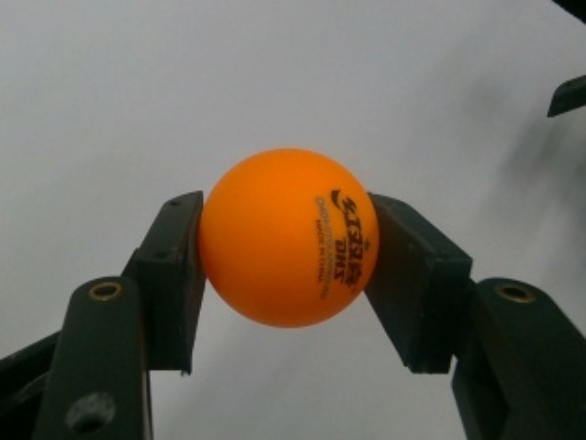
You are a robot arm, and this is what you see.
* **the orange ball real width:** 4 centimeters.
